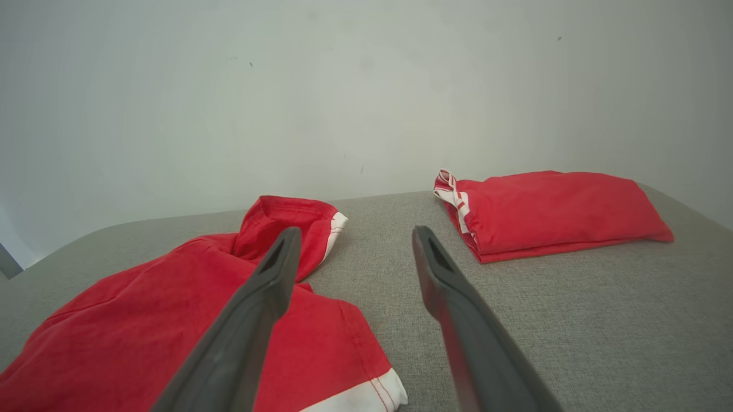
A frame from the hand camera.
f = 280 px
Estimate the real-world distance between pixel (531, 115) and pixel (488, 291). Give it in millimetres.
372

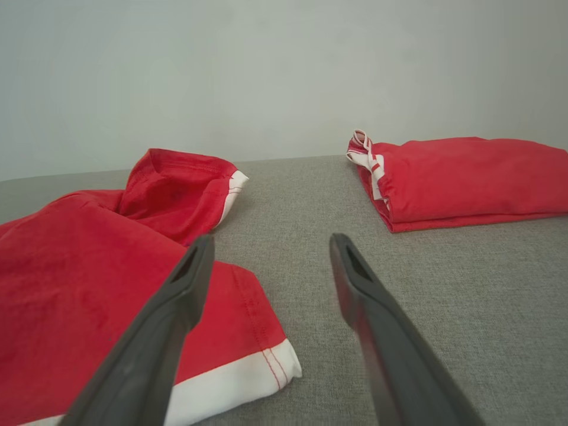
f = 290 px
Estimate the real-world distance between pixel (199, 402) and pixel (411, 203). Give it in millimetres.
187

